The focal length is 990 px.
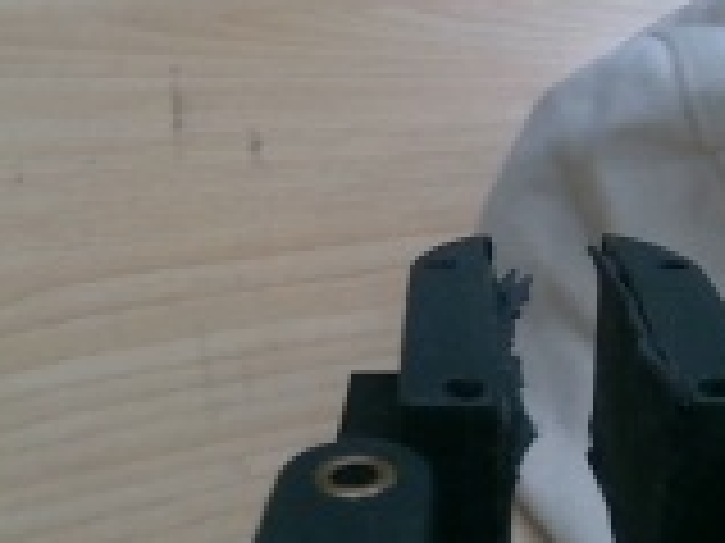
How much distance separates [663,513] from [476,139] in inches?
8.91

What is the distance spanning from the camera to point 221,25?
322 mm

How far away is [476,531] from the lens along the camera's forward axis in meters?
0.078

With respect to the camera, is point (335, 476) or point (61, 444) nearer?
point (335, 476)

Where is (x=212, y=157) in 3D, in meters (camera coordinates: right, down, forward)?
(-0.041, -0.032, 0.281)

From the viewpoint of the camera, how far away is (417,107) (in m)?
0.302

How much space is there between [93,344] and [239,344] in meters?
0.033

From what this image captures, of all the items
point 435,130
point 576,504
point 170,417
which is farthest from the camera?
point 435,130

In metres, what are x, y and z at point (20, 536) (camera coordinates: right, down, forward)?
(-0.068, 0.053, 0.203)

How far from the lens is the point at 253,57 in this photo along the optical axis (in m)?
0.313

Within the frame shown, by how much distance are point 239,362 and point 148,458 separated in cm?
3.1

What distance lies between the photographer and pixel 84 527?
8.09 inches

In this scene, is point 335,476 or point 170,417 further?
point 170,417

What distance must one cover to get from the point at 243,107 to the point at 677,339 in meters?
0.229

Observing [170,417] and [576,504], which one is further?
[170,417]

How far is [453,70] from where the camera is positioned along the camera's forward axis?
1.038 feet

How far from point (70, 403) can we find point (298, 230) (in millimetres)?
74

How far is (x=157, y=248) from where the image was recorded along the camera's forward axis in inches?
10.11

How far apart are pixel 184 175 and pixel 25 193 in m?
0.041

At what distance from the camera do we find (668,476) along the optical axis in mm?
75

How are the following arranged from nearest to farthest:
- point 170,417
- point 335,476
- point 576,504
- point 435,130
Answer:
point 335,476, point 576,504, point 170,417, point 435,130

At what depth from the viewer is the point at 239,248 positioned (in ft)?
0.849

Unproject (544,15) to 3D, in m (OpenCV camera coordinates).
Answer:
(0.064, -0.089, 0.340)
